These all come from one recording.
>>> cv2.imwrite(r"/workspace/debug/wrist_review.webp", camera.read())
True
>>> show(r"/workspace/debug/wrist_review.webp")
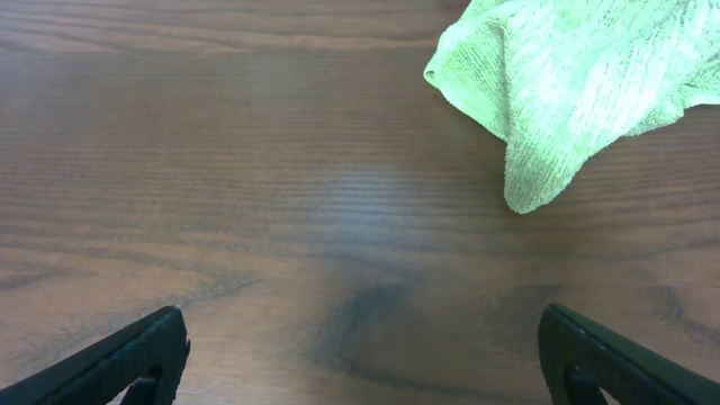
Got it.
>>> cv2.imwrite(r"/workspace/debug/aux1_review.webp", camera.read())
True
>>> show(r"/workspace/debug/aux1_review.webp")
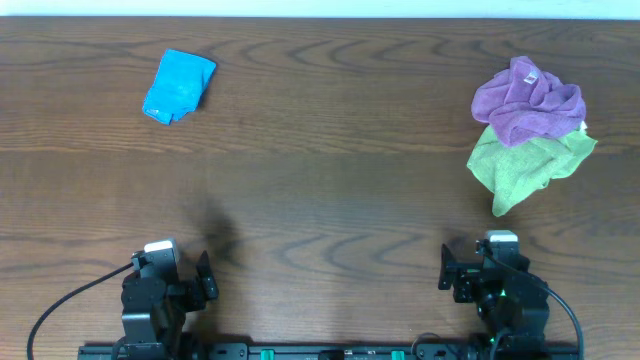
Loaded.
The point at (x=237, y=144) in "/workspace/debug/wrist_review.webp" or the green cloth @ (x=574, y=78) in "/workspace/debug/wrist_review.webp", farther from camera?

point at (x=237, y=144) in "/workspace/debug/wrist_review.webp"

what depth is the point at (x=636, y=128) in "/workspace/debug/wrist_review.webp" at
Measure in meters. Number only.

0.228

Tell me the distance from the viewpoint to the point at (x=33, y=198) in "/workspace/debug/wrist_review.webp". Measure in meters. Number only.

0.220

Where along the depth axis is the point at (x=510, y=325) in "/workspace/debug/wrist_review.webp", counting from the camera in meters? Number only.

0.180

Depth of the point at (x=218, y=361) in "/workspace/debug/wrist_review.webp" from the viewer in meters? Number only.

0.174

